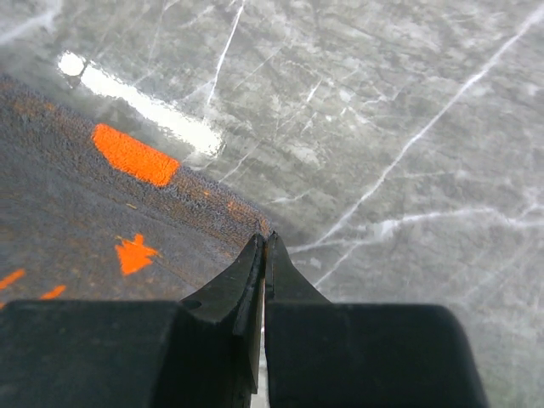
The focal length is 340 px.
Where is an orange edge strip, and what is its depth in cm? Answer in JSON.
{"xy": [127, 155], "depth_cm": 20.4}
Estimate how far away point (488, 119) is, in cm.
23.6
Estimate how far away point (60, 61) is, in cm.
21.6
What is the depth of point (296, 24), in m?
0.224
